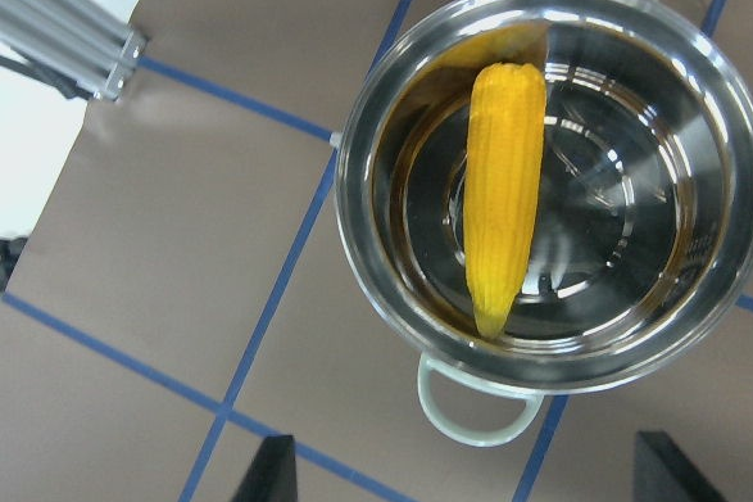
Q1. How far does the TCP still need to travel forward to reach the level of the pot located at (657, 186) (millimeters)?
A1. 247 mm.

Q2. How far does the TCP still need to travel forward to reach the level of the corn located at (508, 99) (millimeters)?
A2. 233 mm.

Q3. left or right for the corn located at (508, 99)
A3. Right.

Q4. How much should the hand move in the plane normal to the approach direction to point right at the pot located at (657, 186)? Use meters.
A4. 0.151 m right / 0.066 m up.

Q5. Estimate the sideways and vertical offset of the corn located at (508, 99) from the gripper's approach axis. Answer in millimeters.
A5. 48 mm right / 122 mm up.

